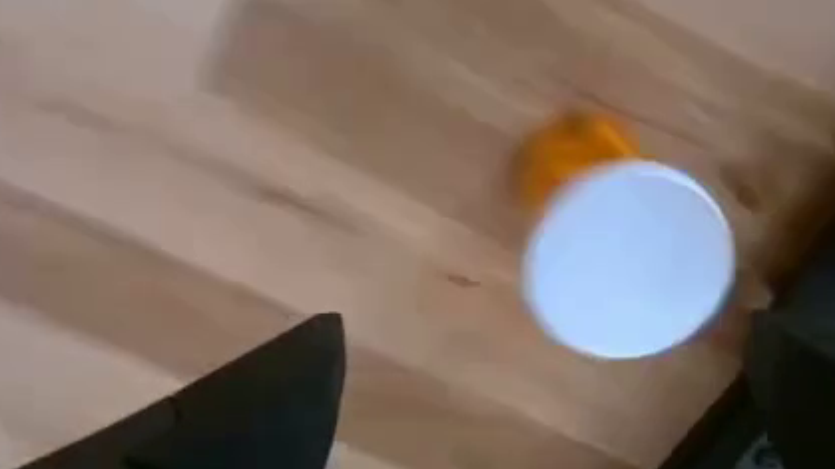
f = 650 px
### Distance from the end of the fingers to the white cap, please. Measure in cm. Answer in JSON.
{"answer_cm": 4.0}

